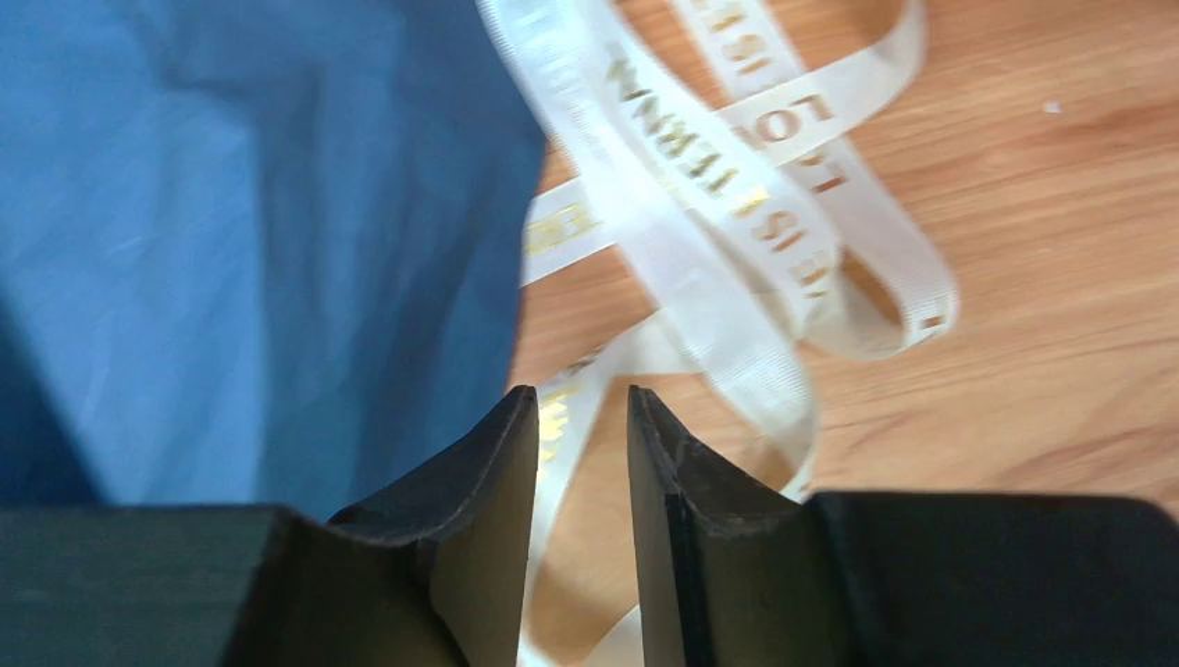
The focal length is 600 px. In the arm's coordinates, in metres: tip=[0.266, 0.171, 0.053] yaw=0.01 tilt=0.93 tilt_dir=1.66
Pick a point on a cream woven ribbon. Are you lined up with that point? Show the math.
Cream woven ribbon: at (730, 228)
Where the gripper would land if lowered straight down: (581, 392)
Gap right in the picture: about 0.048 m
Gap up in the picture: about 0.051 m
Picture right, in the arm's axes = (cos(yaw), sin(yaw)) = (cos(0.01), sin(0.01)) = (1.000, 0.010)
Picture up, in the arm's axes = (-sin(yaw), cos(yaw)) = (-0.010, 1.000)
Move = gap right * picture right + gap up * picture up = 0.048 * (1.000, 0.010) + 0.051 * (-0.010, 1.000) = (0.047, 0.051) m
New position = tip + move = (0.266, 0.171) + (0.047, 0.051) = (0.313, 0.222) m
Length of the move = sqrt(0.047^2 + 0.051^2) = 0.069 m
Lined up (within 0.02 m)? 0.069 >= 0.02, so no
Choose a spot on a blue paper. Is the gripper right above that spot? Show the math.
Blue paper: at (271, 153)
Where the gripper would land if lowered straight down: (581, 392)
Gap right in the picture: about -0.095 m
Gap up in the picture: about 0.077 m
Picture right, in the arm's axes = (cos(yaw), sin(yaw)) = (cos(0.01), sin(0.01)) = (1.000, 0.010)
Picture up, in the arm's axes = (-sin(yaw), cos(yaw)) = (-0.010, 1.000)
Move = gap right * picture right + gap up * picture up = -0.095 * (1.000, 0.010) + 0.077 * (-0.010, 1.000) = (-0.096, 0.076) m
New position = tip + move = (0.266, 0.171) + (-0.096, 0.076) = (0.170, 0.247) m
Length of the move = sqrt((-0.096)^2 + 0.076^2) = 0.122 m
Lined up (within 0.02 m)? 0.122 >= 0.02, so no
